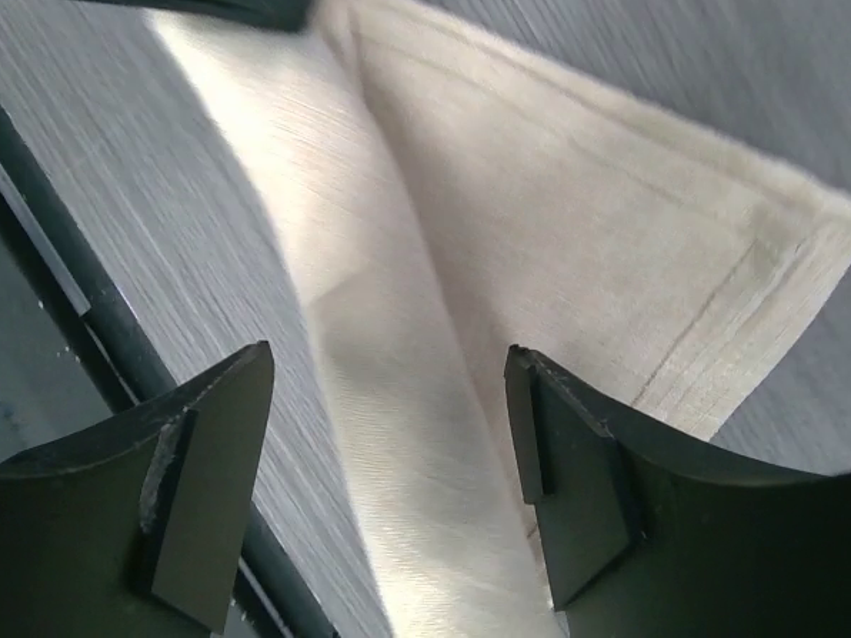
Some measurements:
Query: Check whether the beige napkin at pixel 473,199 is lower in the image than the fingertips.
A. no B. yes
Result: A. no
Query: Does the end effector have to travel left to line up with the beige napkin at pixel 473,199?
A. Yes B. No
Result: B. No
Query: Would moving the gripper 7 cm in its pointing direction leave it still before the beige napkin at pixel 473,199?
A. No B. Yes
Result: A. No
